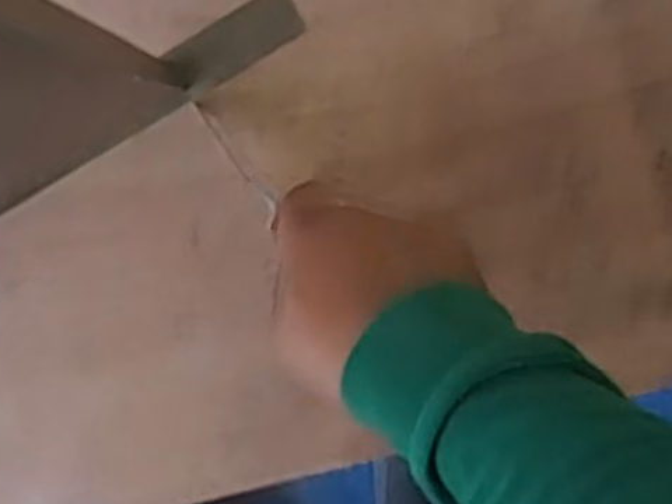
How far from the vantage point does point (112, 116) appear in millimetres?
570

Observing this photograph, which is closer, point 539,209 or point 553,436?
point 553,436

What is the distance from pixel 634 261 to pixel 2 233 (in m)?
0.329

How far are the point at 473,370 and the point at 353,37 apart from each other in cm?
23.4

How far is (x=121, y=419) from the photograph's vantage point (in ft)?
1.902

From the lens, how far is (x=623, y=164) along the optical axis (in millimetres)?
564

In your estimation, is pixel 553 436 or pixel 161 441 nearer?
pixel 553 436

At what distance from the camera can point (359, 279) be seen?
45.7 cm

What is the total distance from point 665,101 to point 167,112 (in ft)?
0.868

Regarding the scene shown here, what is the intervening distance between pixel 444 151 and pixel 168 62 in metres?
0.152

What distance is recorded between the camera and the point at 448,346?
0.408 m

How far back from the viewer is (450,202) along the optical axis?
56.5cm

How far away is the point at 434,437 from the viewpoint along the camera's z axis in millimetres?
398

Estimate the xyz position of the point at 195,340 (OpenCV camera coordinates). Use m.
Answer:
(-0.073, 0.046, 0.577)

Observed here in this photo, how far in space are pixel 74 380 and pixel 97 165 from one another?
11.1 cm

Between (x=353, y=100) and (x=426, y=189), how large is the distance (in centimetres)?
6.1

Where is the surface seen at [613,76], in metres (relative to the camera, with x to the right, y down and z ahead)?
(0.149, -0.094, 0.567)

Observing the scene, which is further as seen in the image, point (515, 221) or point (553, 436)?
point (515, 221)

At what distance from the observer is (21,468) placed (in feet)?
1.896

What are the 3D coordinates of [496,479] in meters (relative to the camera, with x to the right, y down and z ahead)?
(0.057, 0.080, 0.385)

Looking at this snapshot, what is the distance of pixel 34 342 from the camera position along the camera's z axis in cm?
57.4
